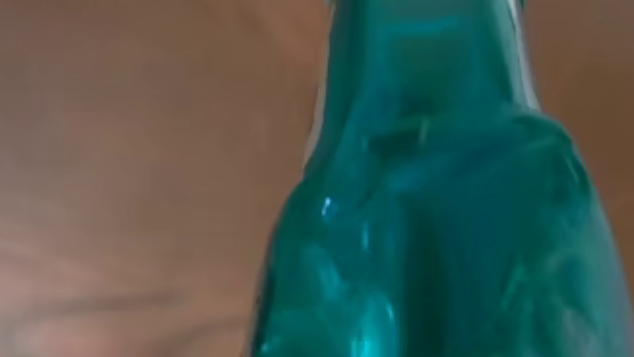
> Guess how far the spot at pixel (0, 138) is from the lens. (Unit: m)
0.375 metres
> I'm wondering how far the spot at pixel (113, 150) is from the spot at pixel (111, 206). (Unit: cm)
3.4 centimetres
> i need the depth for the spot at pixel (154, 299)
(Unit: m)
0.433 metres
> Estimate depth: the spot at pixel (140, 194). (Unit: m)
0.418 metres
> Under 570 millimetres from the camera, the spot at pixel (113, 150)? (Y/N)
Y
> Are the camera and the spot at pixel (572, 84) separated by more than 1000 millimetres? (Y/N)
N
